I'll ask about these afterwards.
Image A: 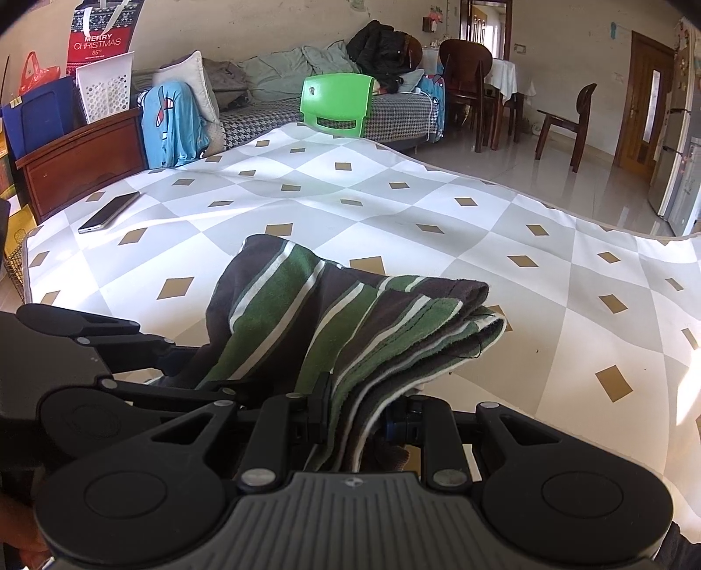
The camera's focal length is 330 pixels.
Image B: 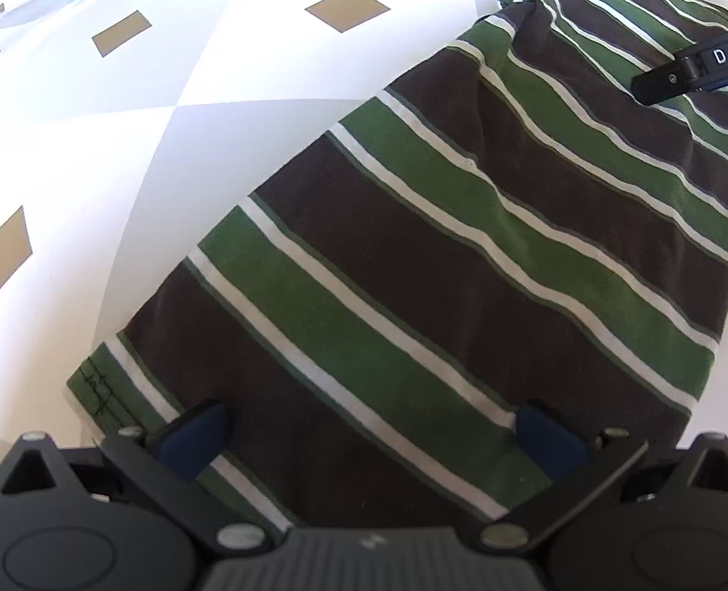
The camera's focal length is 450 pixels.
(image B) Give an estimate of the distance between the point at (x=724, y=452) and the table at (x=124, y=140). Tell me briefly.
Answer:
I get 28.9 cm.
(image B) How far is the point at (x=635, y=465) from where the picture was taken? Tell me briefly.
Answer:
Estimated at 7.6 cm.
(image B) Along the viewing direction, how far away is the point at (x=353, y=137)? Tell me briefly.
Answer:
Around 18.9 cm.
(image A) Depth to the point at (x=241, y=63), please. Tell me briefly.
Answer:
Looks like 126.8 cm.
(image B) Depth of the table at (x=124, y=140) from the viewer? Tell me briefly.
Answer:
About 21.7 cm from the camera.
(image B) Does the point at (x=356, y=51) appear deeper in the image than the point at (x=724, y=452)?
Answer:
Yep.
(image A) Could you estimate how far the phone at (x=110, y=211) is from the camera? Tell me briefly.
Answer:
I'd say 51.1 cm.
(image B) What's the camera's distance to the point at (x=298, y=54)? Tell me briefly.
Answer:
Somewhere near 23.8 cm.
